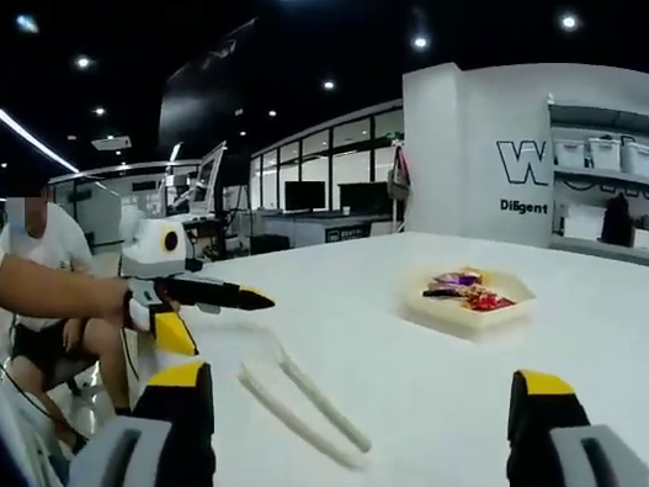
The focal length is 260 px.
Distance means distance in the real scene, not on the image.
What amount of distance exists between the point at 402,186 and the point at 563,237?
1680 mm

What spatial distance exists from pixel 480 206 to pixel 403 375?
265.7 cm

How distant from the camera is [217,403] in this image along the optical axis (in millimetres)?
175

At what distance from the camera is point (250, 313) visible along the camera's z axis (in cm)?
36.1

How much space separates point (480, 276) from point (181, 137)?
1.015m

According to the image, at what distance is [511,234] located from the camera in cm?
209.1

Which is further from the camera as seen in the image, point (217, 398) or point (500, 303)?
point (500, 303)

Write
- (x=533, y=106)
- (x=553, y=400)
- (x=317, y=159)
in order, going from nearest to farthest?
(x=553, y=400)
(x=533, y=106)
(x=317, y=159)

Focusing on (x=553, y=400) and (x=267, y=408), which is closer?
(x=553, y=400)

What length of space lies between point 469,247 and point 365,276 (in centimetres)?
53.8

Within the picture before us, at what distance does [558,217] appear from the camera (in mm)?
1604

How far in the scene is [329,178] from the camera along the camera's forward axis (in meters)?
4.456

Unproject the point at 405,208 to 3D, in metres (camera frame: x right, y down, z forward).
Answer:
(0.889, -0.386, 2.745)

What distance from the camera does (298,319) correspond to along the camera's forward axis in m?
0.342

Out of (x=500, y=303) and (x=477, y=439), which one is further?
(x=500, y=303)

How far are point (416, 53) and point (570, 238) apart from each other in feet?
8.311

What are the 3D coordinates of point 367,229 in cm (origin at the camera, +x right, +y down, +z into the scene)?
(43.4, -13.7, 259.2)

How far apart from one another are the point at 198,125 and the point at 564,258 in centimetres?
132.0

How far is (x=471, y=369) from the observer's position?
199mm

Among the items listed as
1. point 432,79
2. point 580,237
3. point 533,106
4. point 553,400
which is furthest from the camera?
point 432,79

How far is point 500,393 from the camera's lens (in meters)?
0.155

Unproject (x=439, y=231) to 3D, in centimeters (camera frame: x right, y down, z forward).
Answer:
(116.8, -13.4, 247.6)

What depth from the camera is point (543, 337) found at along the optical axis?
0.219 metres
